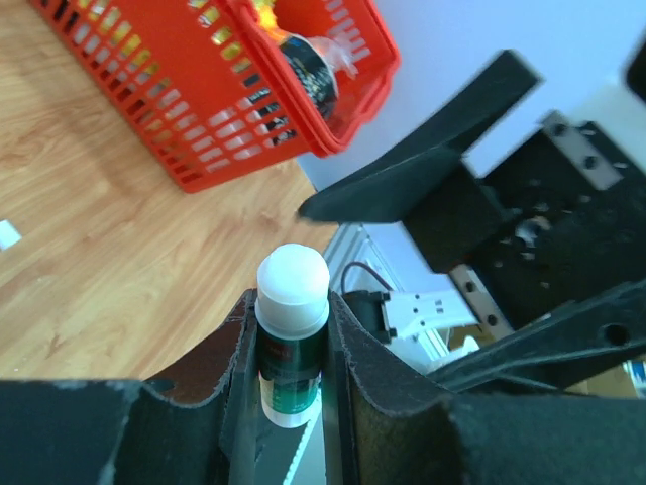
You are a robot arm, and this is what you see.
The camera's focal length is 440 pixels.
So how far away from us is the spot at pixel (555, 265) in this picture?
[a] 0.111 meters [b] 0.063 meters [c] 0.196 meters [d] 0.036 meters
[c]
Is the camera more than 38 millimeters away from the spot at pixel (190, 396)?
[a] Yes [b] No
[a]
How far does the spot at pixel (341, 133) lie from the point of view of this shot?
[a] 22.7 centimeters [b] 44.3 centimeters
[b]
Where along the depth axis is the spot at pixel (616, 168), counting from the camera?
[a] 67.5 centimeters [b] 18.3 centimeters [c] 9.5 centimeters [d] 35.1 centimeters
[b]
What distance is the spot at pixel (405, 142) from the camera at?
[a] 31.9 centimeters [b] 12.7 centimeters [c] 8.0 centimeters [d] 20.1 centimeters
[d]
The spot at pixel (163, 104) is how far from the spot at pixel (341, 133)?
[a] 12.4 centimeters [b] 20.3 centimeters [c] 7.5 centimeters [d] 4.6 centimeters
[b]
